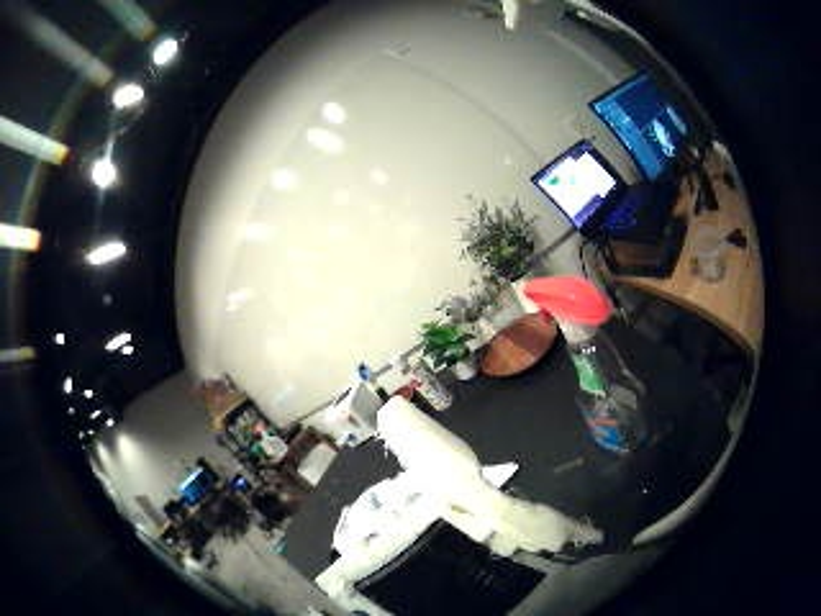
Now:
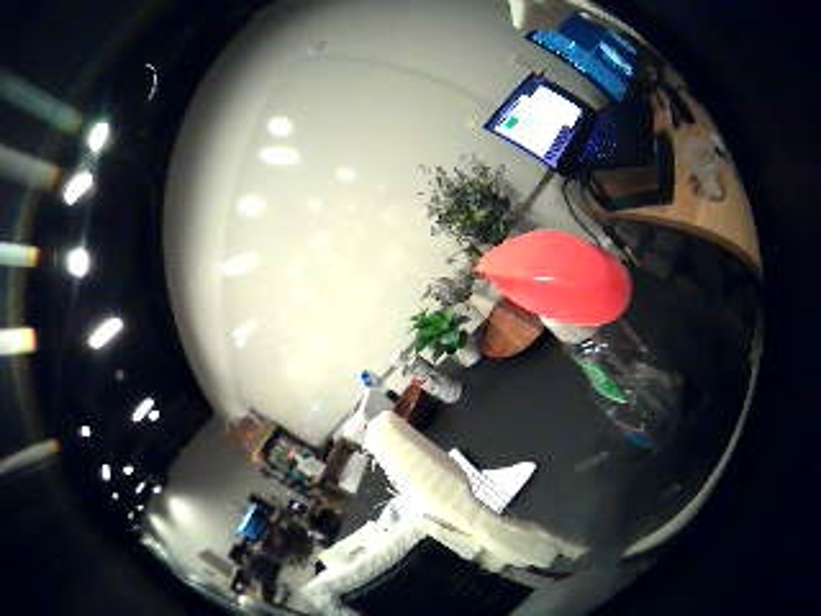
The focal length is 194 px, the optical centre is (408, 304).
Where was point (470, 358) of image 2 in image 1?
[467, 372]
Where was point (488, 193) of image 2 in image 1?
[519, 235]
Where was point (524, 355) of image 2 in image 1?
[518, 378]
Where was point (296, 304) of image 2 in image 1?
[310, 284]
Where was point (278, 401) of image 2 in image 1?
[255, 374]
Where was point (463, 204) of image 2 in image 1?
[496, 238]
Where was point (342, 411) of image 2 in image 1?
[319, 400]
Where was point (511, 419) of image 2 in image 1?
[498, 429]
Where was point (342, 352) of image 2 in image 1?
[340, 342]
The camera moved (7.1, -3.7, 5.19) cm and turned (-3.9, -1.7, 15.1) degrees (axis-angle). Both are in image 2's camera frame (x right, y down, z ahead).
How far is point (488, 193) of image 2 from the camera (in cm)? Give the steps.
In image 1: (519, 235)
Lens distortion: too large to triangulate
Depth ~ 44.4 cm
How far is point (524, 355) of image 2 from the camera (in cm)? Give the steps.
In image 1: (518, 378)
Lens distortion: too large to triangulate
Depth ~ 40.1 cm
